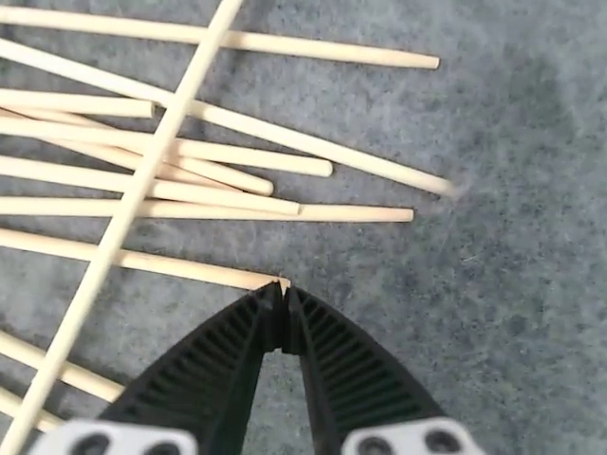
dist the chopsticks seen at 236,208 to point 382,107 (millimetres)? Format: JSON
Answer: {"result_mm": 63}
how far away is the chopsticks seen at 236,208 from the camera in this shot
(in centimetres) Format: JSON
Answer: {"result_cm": 14.4}
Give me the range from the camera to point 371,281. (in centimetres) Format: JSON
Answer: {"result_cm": 14.7}
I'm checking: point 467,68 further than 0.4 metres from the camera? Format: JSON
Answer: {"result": false}
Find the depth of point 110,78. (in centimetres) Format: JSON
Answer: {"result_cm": 14.5}
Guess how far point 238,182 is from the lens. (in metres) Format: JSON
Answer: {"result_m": 0.145}
